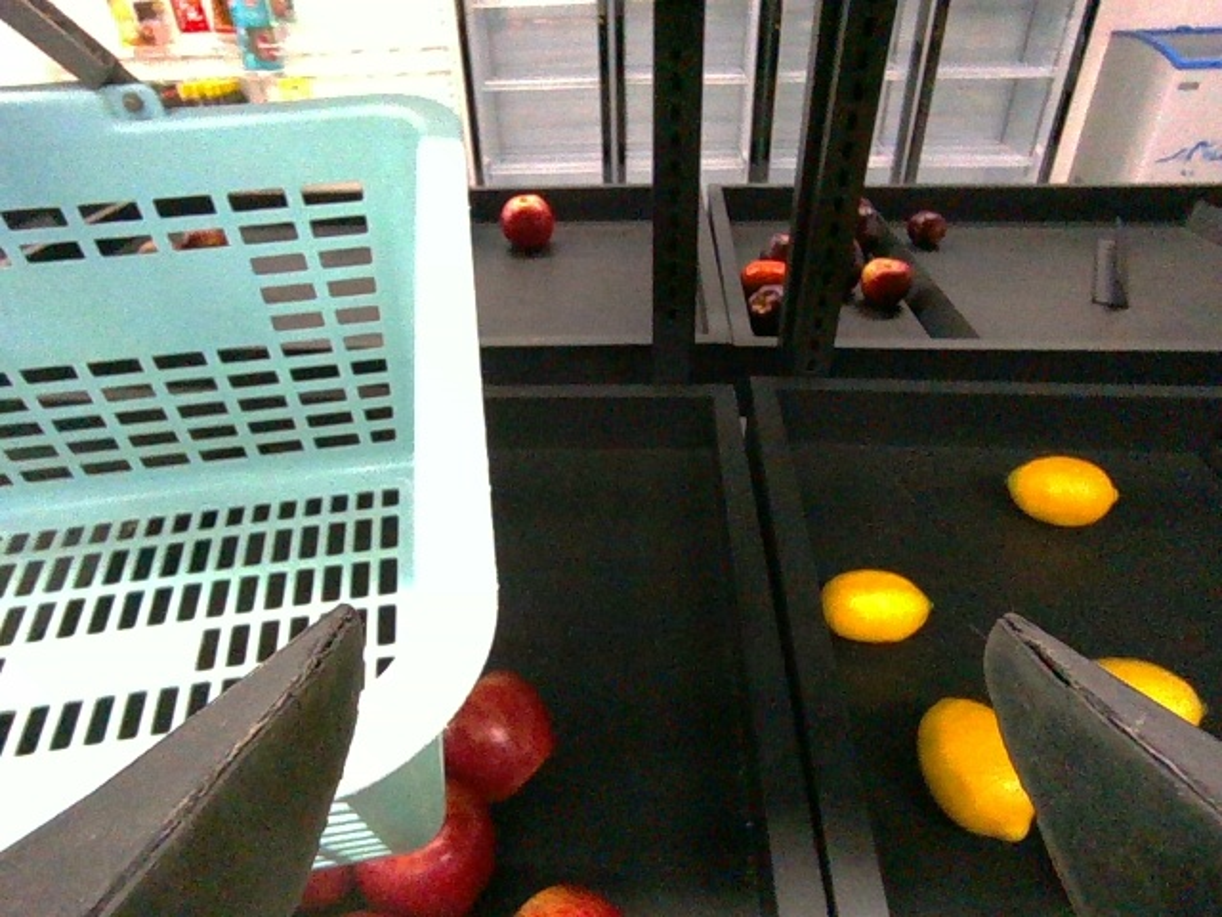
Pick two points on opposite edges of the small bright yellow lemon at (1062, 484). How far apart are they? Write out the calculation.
Actual size ≈ 6.7 cm
Edge pixels: (1062, 457), (1062, 526)
Size in the image = 526 - 457 = 69 px
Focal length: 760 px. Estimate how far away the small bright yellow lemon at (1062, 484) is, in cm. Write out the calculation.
Depth = focal length · actual size / size in the image = 760 · 6.7 / 69 = 73.8 cm
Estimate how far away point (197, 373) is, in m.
0.373
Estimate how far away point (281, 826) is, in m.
0.079
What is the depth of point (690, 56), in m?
0.685
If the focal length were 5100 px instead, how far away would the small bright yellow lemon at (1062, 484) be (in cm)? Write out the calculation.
Depth = focal length · actual size / size in the image = 5100 · 6.7 / 69 = 495.2 cm
